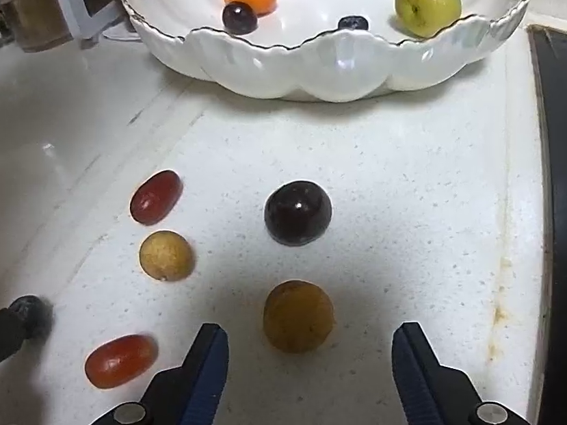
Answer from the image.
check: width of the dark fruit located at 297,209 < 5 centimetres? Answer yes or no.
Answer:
Yes.
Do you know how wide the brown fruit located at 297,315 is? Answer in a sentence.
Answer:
The width across the brown fruit located at 297,315 works out to 2.5 centimetres.
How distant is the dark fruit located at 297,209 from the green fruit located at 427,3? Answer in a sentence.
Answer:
A straight line from the green fruit located at 427,3 to the dark fruit located at 297,209 would be 18.8 centimetres long.
